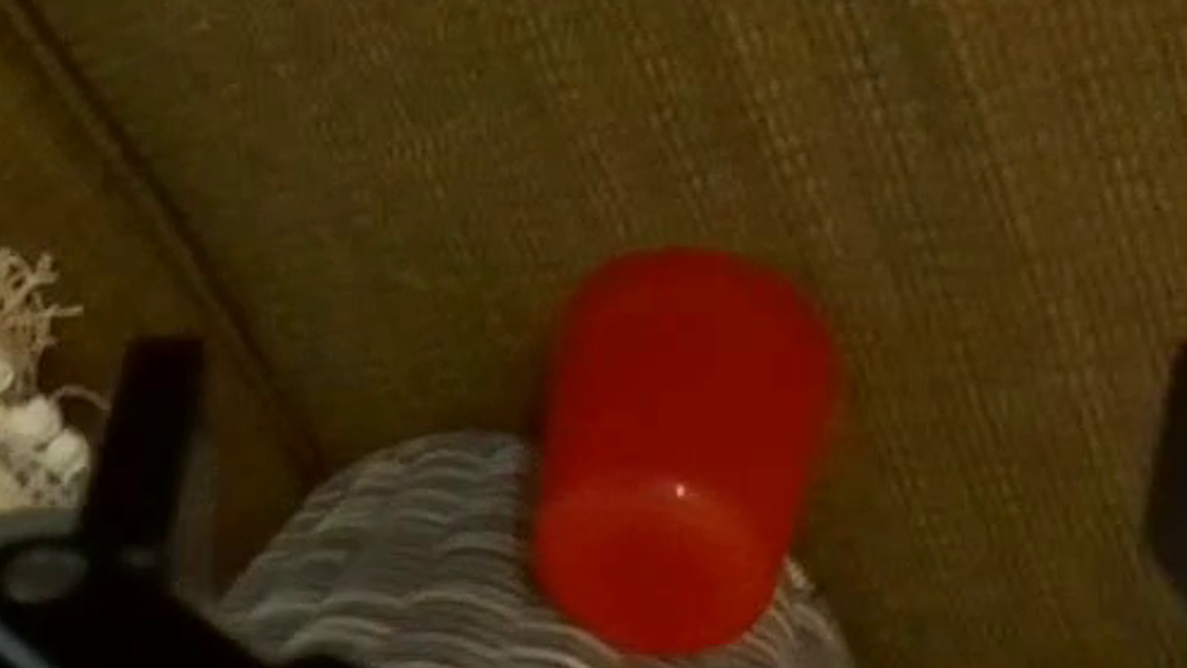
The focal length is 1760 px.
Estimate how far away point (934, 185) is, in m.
0.429
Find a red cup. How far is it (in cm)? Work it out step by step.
Position in the image: (699, 377)
Opposite edges: (654, 655), (714, 252)
Size in pixels = √((714 - 654)² + (655 - 252)²) = 407 px
Physical size ≈ 10.3 cm
Depth = focal length · physical size / size in pixels = 1760 · 10.3 / 407 = 44.5 cm
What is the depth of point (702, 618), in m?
0.421
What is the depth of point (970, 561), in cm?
49.1
